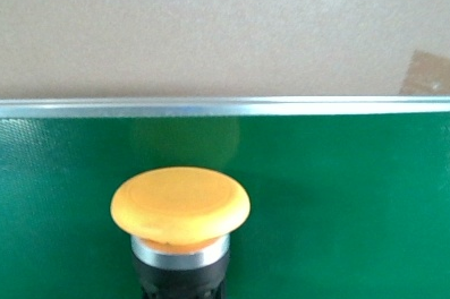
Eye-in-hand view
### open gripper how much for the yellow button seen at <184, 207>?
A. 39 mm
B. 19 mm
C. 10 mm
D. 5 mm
A

